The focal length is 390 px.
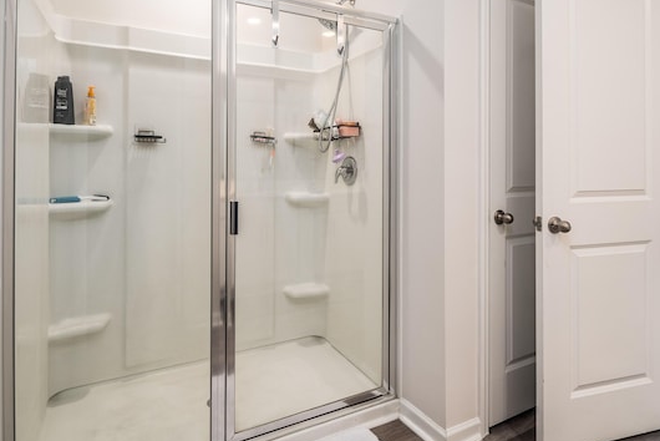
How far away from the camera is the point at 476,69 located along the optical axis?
1.67m

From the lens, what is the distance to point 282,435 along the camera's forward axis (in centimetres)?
168

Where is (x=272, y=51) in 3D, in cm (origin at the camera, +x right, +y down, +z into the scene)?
(-28, -81, 184)

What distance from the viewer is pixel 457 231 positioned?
5.47ft

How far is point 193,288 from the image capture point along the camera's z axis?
73.5 inches

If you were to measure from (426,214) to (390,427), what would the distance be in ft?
3.35

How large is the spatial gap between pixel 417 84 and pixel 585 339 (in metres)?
1.34

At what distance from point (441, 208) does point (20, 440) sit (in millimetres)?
1778

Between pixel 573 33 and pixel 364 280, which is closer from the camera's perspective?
pixel 573 33

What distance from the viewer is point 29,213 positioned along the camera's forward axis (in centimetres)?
144

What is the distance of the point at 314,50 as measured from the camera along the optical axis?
198 cm

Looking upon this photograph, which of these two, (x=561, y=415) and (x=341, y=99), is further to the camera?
(x=341, y=99)

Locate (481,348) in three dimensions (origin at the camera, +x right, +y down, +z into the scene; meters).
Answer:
(0.69, 0.58, 1.75)

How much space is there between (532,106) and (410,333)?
1.27 metres

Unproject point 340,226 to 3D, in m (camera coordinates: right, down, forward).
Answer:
(0.06, 0.03, 2.19)

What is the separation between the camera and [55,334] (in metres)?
1.74

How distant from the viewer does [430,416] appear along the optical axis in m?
1.74

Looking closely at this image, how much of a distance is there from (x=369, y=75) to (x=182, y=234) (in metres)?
1.26

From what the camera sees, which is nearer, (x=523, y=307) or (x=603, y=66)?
(x=603, y=66)

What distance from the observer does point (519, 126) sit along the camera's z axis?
1839 millimetres

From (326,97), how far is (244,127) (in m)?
0.57
